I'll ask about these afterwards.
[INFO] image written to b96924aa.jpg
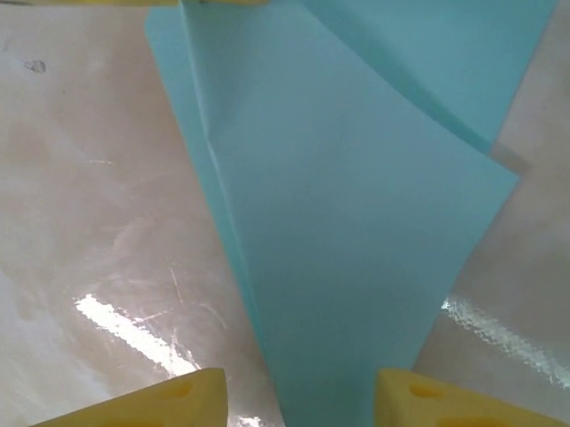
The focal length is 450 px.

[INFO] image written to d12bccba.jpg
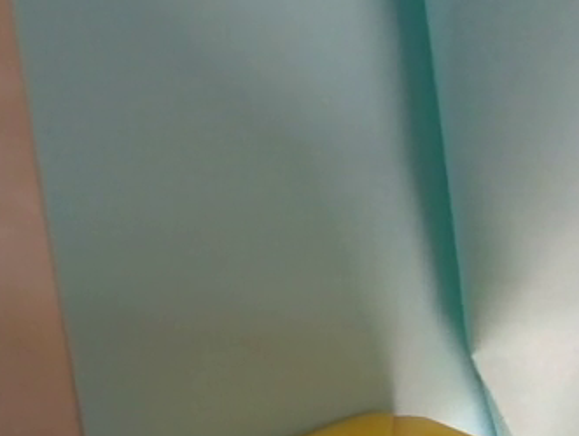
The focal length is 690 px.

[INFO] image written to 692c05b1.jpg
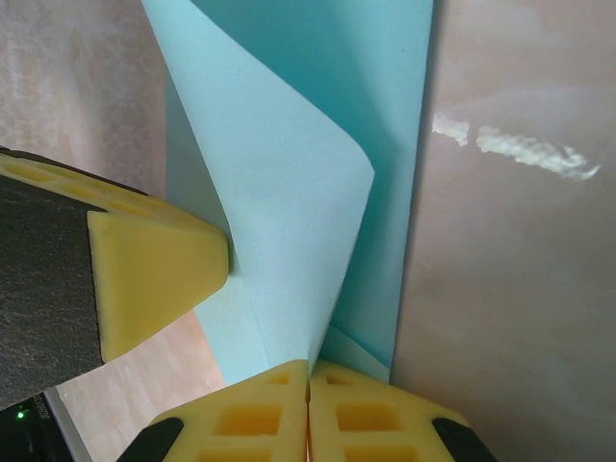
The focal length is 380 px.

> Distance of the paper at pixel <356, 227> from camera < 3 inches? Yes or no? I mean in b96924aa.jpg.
No.
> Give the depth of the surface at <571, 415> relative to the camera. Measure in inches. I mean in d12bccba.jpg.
3.8 inches.
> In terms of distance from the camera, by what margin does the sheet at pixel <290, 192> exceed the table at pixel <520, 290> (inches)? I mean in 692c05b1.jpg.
1.0 inches.
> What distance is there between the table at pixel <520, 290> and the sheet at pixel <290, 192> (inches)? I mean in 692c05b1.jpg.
2.0 inches.
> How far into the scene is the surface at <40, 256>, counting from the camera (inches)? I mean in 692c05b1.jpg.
2.7 inches.
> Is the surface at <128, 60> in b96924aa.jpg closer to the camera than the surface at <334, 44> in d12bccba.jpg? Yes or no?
No.
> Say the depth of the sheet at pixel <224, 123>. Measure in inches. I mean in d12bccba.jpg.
2.4 inches.
